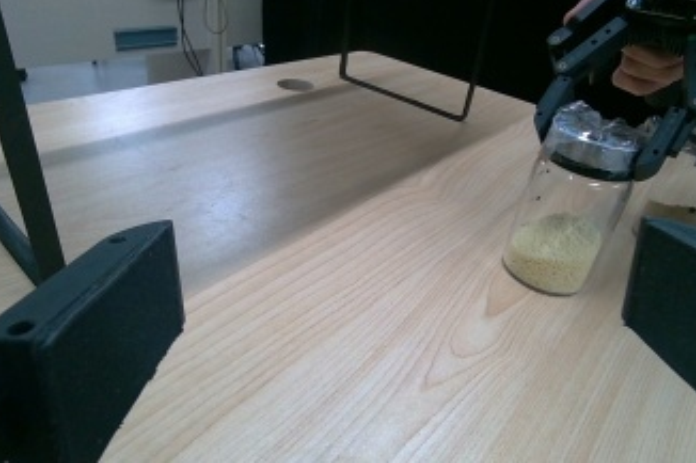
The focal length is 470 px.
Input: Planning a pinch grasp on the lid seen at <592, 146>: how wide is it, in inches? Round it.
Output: My estimate is 2 in.
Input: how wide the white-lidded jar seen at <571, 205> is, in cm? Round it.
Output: It's about 6 cm across.
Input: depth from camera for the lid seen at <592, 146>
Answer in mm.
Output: I'd say 297 mm.
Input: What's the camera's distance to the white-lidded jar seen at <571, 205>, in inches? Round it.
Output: Roughly 13 in from the viewpoint.
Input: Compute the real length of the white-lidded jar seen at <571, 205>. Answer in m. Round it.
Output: 0.13 m end to end.
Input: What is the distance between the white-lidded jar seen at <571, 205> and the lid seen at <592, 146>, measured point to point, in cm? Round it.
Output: My estimate is 4 cm.
